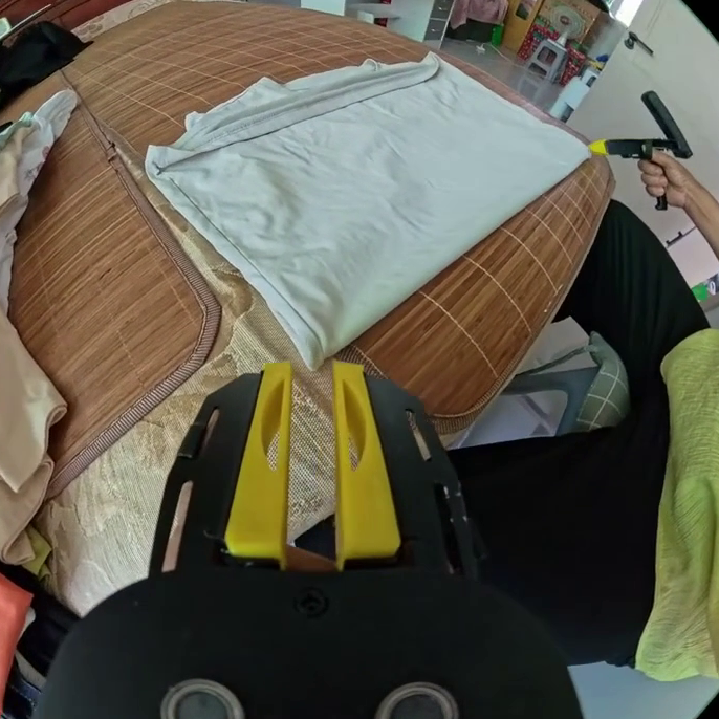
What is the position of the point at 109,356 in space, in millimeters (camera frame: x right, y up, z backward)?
(-205, 5, -187)

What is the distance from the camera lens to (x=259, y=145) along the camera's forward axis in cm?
26.7

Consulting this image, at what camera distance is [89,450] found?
0.159 m

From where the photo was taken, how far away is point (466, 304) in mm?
228

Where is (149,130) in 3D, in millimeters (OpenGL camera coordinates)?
(-268, 323, -264)

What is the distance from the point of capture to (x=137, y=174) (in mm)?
243

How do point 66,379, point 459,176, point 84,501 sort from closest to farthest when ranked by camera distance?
point 84,501, point 66,379, point 459,176

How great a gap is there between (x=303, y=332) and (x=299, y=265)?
6.8 centimetres

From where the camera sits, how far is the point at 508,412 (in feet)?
2.396

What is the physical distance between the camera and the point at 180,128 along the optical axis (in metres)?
0.269

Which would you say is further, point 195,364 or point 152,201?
point 152,201

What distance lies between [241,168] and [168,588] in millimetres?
334

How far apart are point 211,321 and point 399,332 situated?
0.461 feet

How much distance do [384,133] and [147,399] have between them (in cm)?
38.7

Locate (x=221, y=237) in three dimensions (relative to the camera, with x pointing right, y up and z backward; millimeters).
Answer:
(-115, 107, -224)

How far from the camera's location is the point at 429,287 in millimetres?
229

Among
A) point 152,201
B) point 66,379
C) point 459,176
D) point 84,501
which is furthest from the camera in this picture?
point 459,176

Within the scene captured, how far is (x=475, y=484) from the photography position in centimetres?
22.9

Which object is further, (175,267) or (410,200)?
(410,200)

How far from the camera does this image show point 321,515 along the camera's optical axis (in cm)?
17.1

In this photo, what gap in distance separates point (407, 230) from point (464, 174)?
13.6 cm

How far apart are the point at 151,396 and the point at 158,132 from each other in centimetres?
36.1

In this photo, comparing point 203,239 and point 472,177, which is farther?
point 472,177
